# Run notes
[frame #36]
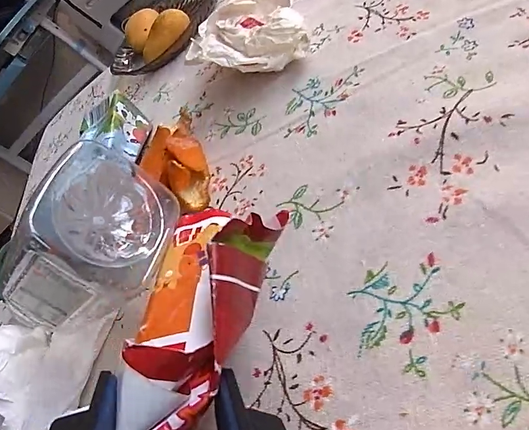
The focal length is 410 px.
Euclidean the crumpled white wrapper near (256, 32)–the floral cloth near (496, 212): 171 mm
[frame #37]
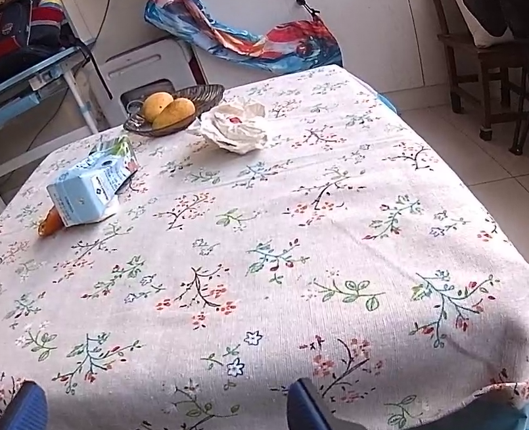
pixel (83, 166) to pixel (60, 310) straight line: 155 mm
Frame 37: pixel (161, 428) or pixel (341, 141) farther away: pixel (341, 141)
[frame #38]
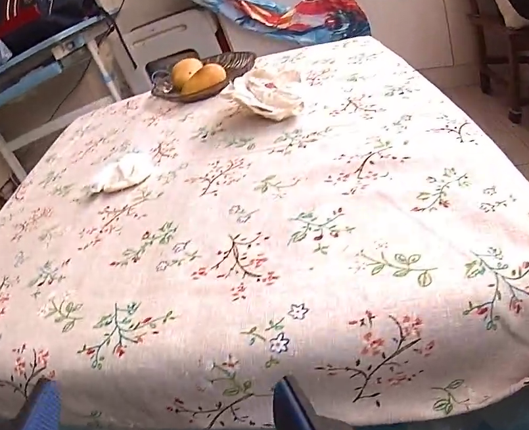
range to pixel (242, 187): 300 mm
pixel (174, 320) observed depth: 201 mm
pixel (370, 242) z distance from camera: 215 mm
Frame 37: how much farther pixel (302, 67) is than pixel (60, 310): 1029 mm
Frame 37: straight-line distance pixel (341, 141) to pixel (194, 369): 256 mm
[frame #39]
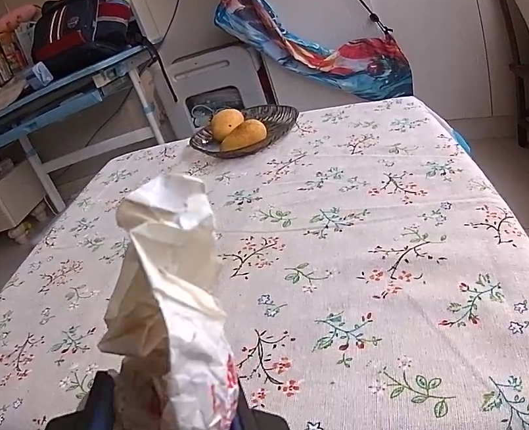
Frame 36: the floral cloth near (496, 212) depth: 127 mm
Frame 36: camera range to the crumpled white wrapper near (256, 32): 232 mm
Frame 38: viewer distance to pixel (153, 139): 435 mm
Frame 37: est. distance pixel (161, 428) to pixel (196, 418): 24 mm
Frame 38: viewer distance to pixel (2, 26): 973 mm
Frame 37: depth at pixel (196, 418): 191 mm
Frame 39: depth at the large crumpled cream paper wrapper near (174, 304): 85 mm
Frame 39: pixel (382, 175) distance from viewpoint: 376 mm
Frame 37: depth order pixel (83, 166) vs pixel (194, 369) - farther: pixel (83, 166)
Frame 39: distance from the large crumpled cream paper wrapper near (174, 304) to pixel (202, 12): 1554 mm
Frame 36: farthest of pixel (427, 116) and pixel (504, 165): pixel (427, 116)
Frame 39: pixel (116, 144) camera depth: 1479 mm
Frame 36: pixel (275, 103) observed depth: 235 mm
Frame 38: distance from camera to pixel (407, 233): 212 mm
